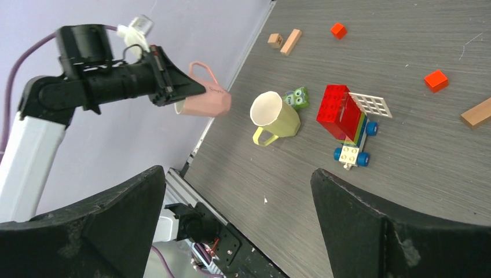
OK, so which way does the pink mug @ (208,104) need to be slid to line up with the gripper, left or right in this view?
right
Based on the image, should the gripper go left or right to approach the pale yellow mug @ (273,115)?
right
